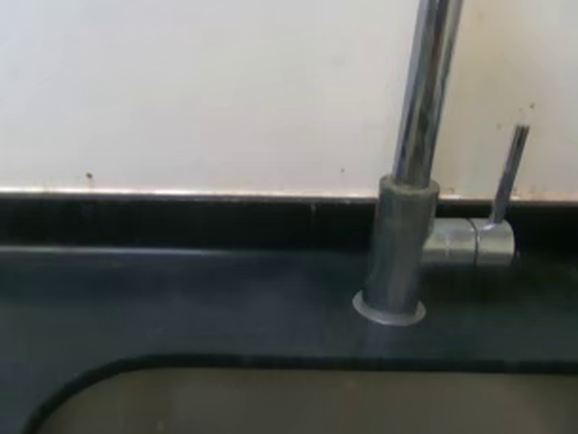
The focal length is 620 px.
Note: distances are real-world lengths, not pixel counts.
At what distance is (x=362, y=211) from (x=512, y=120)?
0.138 meters

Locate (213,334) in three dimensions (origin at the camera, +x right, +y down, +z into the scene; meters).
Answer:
(-0.050, 0.077, 0.401)

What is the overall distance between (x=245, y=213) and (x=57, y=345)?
0.193 m

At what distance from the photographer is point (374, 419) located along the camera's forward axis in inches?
15.75

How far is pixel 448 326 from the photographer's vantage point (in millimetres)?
436

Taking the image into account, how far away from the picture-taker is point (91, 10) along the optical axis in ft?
1.498

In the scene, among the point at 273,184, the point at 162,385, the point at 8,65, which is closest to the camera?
the point at 162,385

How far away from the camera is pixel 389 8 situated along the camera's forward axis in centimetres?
48.4

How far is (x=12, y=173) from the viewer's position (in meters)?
0.495

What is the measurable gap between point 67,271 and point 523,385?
328 millimetres

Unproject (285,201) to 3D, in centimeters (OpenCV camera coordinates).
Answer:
(-0.5, -1.2, 51.2)

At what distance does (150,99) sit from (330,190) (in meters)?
0.167

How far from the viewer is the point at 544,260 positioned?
1.782 ft

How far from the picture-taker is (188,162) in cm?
51.1

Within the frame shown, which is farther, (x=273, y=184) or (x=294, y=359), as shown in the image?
(x=273, y=184)

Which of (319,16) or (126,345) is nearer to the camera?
(126,345)

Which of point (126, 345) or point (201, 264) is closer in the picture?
point (126, 345)

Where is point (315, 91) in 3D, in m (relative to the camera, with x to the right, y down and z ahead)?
(0.019, -0.098, 0.501)

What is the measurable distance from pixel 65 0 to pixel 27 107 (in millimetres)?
88

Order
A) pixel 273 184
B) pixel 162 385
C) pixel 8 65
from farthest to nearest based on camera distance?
pixel 273 184, pixel 8 65, pixel 162 385

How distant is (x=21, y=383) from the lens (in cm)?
34.0

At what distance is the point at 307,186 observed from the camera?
530 millimetres

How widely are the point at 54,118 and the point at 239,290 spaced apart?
20.5 cm
